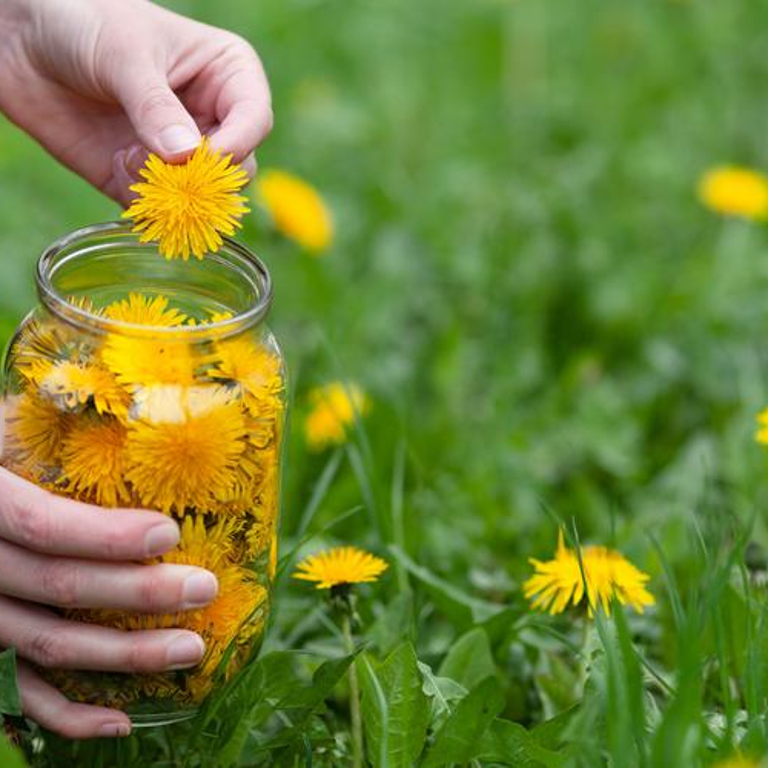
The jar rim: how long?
7.9 centimetres
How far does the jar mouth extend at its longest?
8.2 centimetres
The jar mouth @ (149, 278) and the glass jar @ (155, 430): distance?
11.0 centimetres
